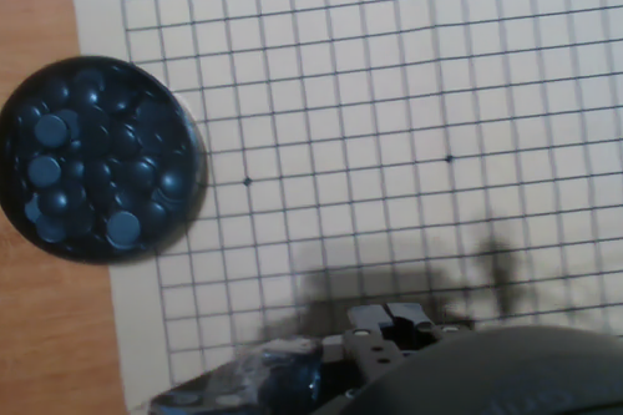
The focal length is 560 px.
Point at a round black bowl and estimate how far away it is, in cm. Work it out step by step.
Pixel: (99, 158)
Endpoints: (49, 65), (139, 254)
Apparent span = √((139 - 49)² + (254 - 65)²) = 209 px
Real span ≈ 13.3 cm
Distance from the camera = focal length · real span / apparent span = 560 · 13.3 / 209 = 35.6 cm
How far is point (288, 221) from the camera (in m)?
0.398
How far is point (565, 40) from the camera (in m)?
0.389
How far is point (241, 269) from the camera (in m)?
0.399
